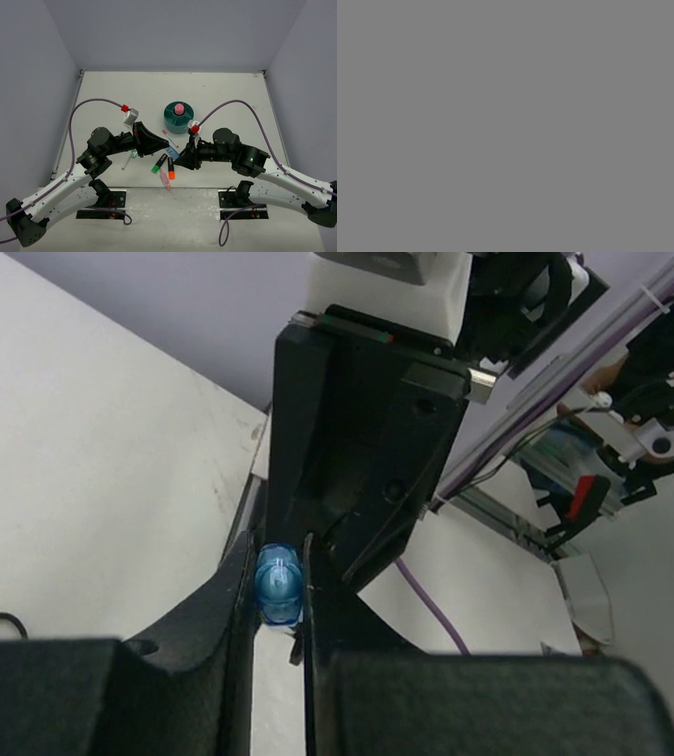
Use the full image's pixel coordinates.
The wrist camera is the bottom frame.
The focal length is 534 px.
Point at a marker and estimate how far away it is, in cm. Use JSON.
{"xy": [278, 587], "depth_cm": 12.9}
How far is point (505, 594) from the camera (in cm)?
83.6
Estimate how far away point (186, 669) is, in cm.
5.7
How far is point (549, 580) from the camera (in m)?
0.96
